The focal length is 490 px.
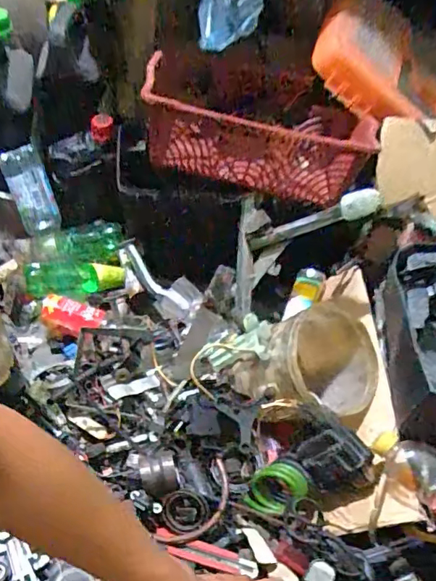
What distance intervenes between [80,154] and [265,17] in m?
0.395

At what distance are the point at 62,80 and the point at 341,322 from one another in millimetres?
617

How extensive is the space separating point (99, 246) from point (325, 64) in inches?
17.55

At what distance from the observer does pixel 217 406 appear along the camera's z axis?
63.1 cm

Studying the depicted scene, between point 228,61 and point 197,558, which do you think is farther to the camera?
point 228,61

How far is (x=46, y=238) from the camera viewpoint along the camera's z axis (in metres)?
0.908

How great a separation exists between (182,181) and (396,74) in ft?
1.338

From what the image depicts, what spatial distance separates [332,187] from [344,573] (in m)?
0.527

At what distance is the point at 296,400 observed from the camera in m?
0.626

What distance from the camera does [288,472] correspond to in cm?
60.6

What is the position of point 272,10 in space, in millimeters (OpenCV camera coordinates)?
(68, -440, 1048)

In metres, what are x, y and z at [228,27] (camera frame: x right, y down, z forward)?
(-0.004, -0.334, 0.829)

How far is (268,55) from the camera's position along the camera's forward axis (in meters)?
1.100

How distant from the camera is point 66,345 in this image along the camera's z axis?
2.755 feet

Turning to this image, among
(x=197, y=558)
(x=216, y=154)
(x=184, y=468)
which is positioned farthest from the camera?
(x=216, y=154)

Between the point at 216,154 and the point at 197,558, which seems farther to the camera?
the point at 216,154

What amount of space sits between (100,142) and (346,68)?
1.267 feet

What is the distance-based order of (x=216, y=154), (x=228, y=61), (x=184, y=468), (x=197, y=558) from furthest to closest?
(x=228, y=61) > (x=216, y=154) > (x=184, y=468) > (x=197, y=558)

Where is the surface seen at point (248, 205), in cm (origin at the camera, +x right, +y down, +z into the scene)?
(3.2, -10.8, 84.5)

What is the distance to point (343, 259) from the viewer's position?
0.837 metres

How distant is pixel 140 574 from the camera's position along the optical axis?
1.176ft

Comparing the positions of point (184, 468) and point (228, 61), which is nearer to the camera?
point (184, 468)

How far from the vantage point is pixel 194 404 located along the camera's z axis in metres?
0.637
